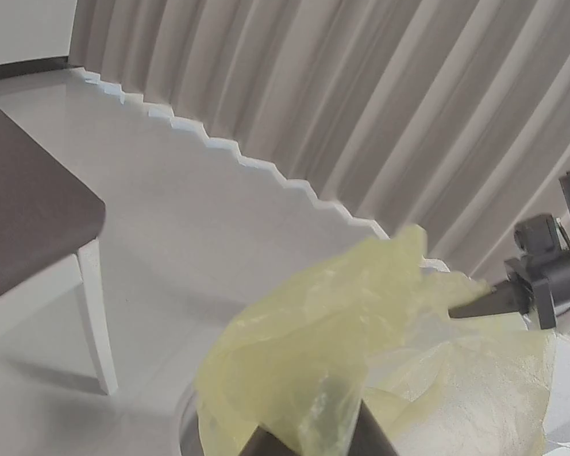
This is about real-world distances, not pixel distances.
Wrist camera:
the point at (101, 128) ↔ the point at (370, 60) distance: 48.3 inches
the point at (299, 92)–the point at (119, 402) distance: 50.7 inches
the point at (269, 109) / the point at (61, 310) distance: 44.0 inches
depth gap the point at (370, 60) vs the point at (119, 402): 22.7 inches
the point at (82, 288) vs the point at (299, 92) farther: the point at (299, 92)
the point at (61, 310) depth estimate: 22.9 inches
